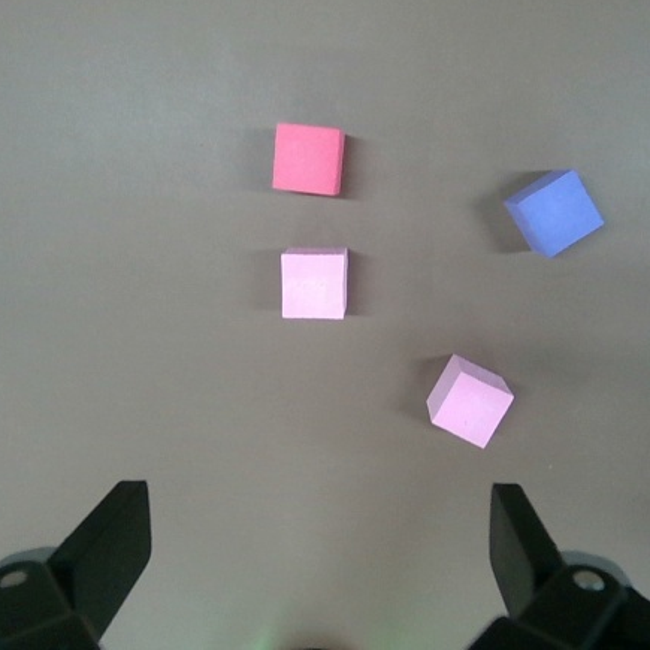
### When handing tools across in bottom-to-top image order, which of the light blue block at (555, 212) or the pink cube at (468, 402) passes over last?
The light blue block

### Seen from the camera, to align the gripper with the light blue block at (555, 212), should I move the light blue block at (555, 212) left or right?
Left

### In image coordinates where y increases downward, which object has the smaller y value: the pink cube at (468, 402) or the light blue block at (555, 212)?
The light blue block

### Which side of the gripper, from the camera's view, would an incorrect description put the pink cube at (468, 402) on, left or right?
Left

